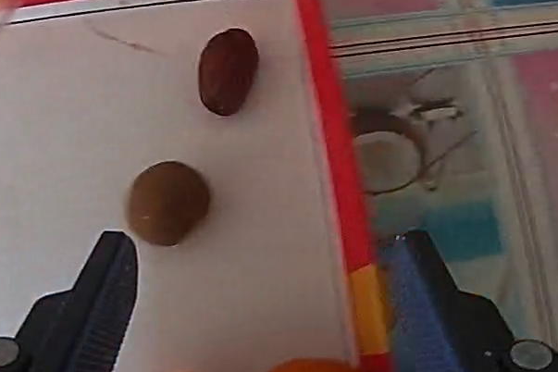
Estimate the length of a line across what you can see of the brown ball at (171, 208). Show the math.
Real size ≈ 2.3 cm
Edge pixels: (138, 175), (192, 229)
Size in pixels = √((192 − 138)² + (229 − 175)²) = 76 px
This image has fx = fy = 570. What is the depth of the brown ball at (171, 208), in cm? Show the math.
Depth = focal length × real size ÷ size in pixels = 570 × 2.3 ÷ 76 = 17.2 cm
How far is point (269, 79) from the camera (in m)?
0.198
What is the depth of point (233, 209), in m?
0.178
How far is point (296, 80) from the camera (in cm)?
19.7
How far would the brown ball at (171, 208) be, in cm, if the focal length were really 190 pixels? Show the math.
Depth = focal length × real size ÷ size in pixels = 190 × 2.3 ÷ 76 = 5.7 cm
